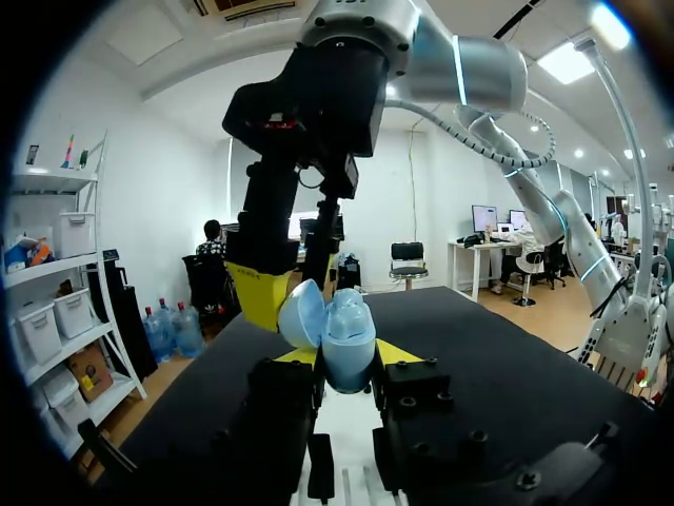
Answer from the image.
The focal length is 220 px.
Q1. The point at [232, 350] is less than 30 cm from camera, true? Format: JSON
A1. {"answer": false}

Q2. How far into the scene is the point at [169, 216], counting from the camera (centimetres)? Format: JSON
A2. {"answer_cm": 182.1}

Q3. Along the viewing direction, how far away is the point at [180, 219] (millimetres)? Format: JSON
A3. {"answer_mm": 2024}

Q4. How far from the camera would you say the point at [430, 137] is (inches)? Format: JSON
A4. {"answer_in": 109.0}

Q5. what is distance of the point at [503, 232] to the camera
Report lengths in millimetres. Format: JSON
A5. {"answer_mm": 2370}

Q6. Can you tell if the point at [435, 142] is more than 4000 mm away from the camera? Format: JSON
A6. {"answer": false}

